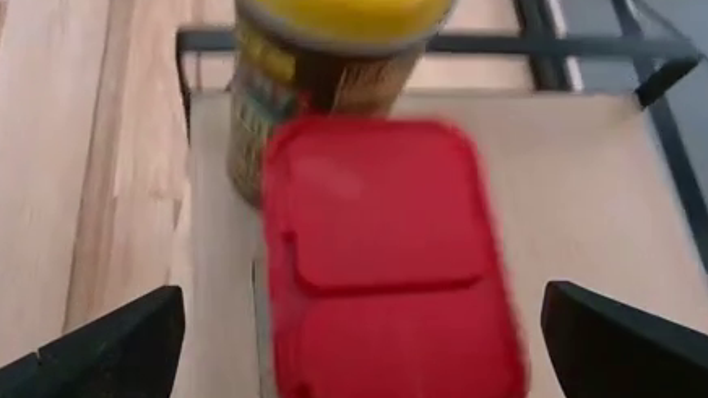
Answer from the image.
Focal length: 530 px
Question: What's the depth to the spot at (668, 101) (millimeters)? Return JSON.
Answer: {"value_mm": 1661}

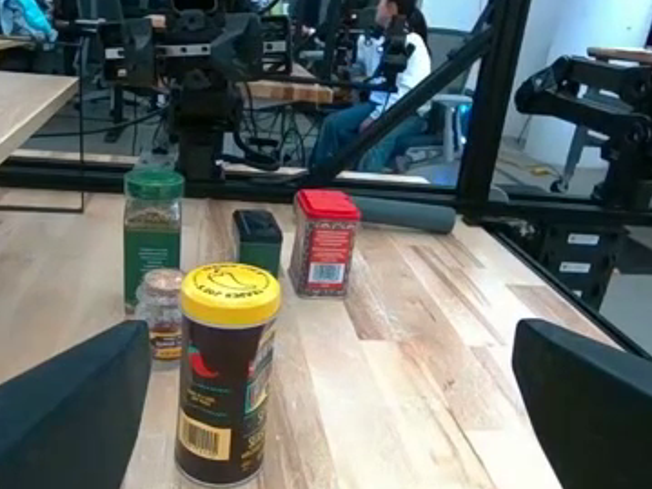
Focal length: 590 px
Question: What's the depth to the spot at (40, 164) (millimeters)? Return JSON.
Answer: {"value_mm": 749}

